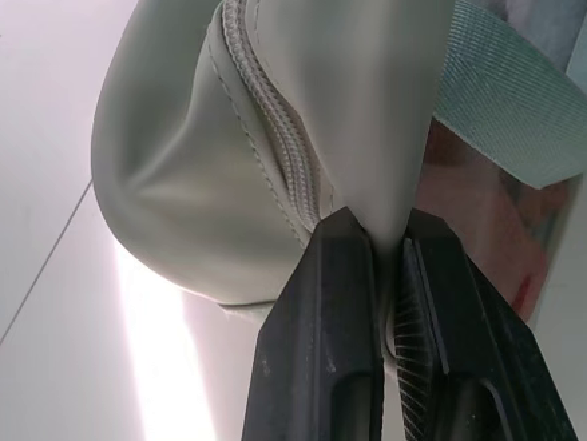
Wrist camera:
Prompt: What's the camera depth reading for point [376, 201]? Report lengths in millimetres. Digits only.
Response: 85

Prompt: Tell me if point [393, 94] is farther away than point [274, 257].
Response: nope

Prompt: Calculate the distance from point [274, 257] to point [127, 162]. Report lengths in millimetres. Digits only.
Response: 41

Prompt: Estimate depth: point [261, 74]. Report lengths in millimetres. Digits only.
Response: 97

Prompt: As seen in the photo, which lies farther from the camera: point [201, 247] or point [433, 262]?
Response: point [201, 247]

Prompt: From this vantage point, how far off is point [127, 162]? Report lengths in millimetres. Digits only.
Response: 123

